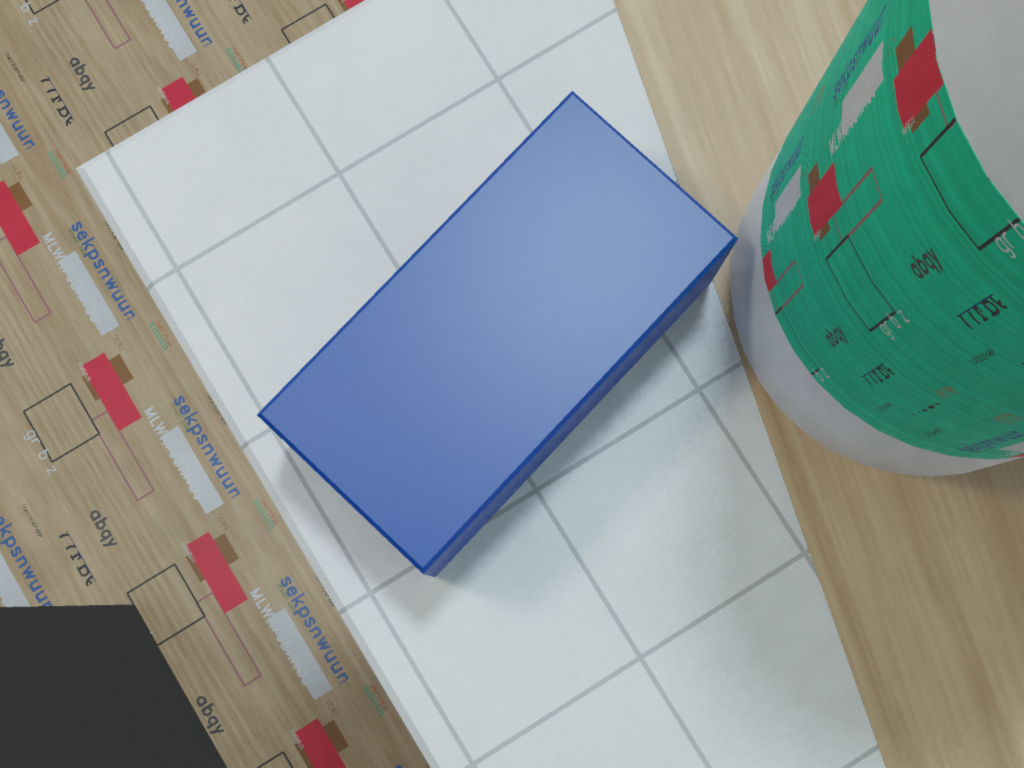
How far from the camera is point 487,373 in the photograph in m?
0.27

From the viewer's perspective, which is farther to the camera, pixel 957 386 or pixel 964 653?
pixel 964 653

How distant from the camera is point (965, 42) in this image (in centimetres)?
15.6

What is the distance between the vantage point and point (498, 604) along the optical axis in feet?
1.01

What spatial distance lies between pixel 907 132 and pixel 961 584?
15.8 centimetres

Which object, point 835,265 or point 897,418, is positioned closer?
point 835,265

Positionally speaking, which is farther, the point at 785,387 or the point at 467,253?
the point at 785,387

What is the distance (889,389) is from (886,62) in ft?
0.25

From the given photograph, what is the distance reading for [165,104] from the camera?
1.13 meters

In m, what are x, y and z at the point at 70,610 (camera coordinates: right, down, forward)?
(-0.290, 0.149, 0.906)

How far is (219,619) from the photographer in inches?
41.87

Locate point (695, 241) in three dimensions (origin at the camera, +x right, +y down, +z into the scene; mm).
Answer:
(37, -29, 277)

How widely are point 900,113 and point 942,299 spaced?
3.0 cm

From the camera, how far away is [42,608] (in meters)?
0.86

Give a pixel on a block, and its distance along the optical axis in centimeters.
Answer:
[500,334], 27.4 centimeters

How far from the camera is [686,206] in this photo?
27.8cm

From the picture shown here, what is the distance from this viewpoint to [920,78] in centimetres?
17.1

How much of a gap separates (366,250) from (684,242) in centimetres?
8.2
